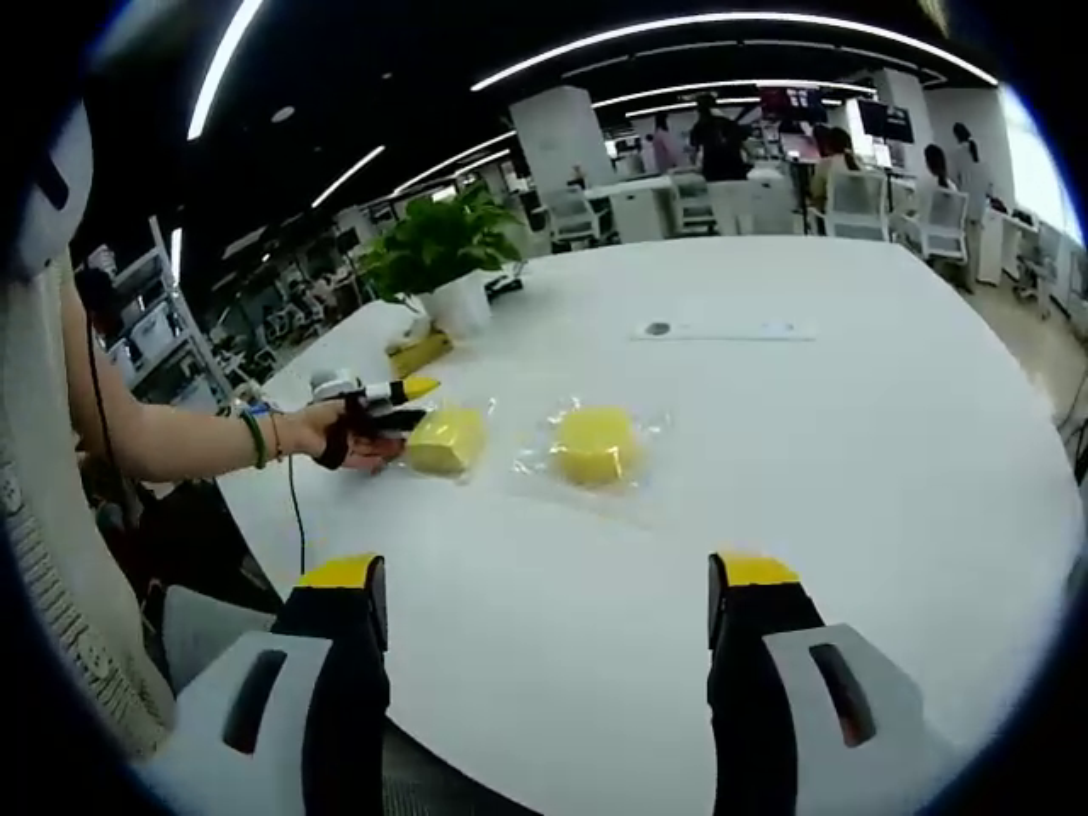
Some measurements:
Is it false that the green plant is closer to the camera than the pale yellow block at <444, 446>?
Yes
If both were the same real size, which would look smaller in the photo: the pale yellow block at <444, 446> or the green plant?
The green plant
